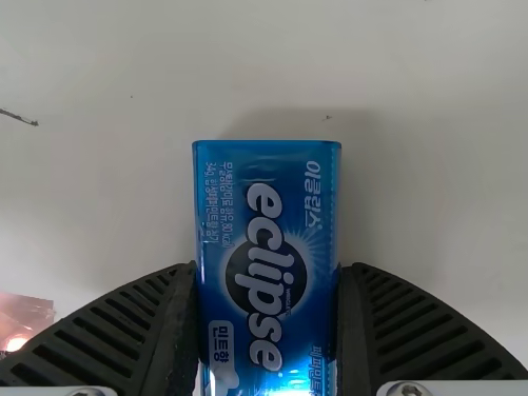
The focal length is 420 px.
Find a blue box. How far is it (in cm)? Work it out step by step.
Position in the image: (265, 199)
Opposite edges: (197, 281), (336, 281)
Size in pixels = 336 - 197 = 139 px
Actual size ≈ 3.5 cm
Distance = focal length * actual size / size in pixels = 420 * 3.5 / 139 = 10.6 cm
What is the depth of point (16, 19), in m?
0.120
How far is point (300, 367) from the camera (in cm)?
10.6
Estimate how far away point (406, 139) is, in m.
0.127
